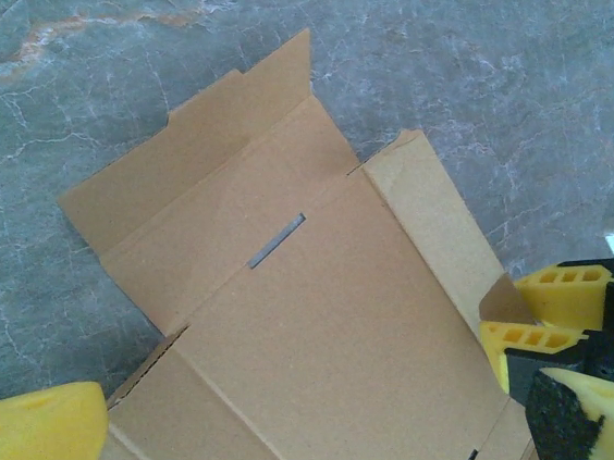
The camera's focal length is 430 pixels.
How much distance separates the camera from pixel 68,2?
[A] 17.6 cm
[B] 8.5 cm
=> A
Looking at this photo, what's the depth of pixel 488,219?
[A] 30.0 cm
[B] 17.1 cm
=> A
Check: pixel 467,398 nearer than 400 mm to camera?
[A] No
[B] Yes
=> B
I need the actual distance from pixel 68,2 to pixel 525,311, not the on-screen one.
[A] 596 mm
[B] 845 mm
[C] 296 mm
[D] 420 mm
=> C
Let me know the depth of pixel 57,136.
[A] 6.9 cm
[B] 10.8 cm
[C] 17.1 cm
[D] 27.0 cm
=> C
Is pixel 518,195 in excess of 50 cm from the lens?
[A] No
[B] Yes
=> A
